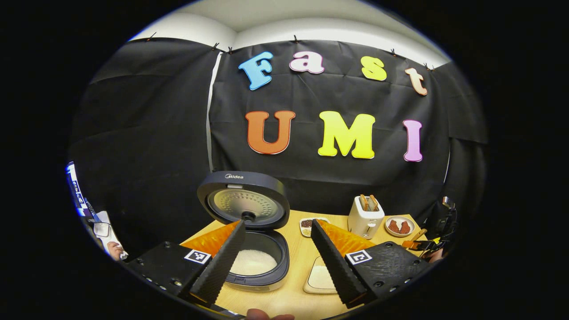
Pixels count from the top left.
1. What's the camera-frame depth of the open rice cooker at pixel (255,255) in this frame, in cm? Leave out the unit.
35.2
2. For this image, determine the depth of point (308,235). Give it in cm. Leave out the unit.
51.5
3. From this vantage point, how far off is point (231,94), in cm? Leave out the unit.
84.0
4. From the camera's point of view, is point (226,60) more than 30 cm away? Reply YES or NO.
YES
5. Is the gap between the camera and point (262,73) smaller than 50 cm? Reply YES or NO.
NO
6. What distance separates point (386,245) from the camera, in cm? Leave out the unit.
6.2
